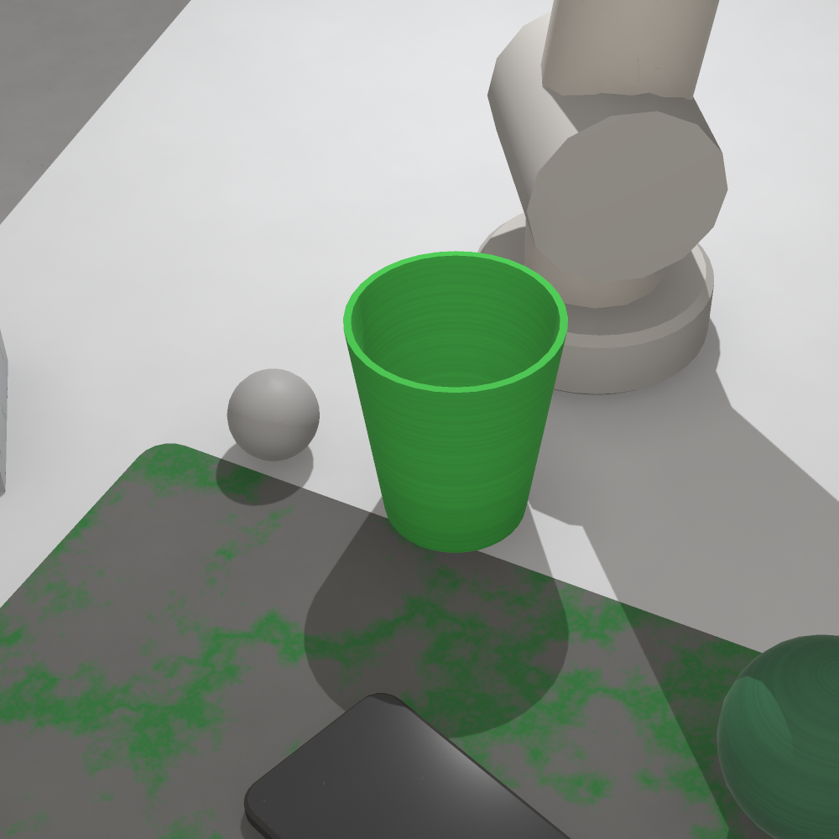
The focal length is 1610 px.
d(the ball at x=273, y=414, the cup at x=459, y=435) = 0.105 m
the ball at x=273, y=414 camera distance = 0.677 m
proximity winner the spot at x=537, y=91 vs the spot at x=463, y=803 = the spot at x=463, y=803
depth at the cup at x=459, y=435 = 0.604 m
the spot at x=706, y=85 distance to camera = 0.931 m
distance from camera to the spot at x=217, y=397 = 0.736 m
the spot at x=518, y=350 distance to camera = 0.659 m
